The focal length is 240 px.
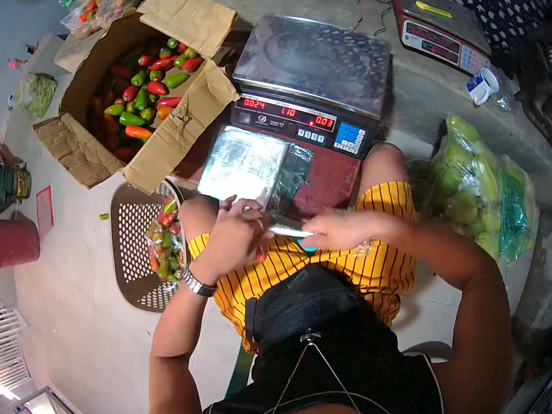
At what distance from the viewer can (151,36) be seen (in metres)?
0.498

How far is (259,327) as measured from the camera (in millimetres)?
417

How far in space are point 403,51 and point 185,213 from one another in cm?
78.3

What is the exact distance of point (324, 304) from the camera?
37.9cm

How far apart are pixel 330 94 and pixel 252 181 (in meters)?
0.275

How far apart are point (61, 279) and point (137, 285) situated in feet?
3.255

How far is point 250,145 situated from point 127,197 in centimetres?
50.3

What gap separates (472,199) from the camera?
0.483 m

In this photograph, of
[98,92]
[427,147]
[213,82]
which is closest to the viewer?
[213,82]

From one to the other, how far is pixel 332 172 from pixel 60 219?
5.452 feet

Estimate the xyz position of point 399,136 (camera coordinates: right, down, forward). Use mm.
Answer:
(572, -319, 938)

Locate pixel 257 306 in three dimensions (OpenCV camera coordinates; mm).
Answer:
(-36, 204, 452)

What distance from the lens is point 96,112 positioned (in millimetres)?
499

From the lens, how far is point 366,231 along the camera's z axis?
1.126ft

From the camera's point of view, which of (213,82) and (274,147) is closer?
(213,82)

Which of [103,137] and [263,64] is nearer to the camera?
[263,64]

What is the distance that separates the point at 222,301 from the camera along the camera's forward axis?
1.578 ft

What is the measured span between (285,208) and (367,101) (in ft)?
1.019

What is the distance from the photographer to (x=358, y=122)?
464 mm

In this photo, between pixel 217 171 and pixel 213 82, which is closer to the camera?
pixel 213 82

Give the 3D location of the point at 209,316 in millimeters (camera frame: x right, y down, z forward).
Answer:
(-281, 480, 912)

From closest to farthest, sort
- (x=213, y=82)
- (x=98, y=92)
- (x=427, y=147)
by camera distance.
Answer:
(x=213, y=82) → (x=98, y=92) → (x=427, y=147)

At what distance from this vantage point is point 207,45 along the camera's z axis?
404mm
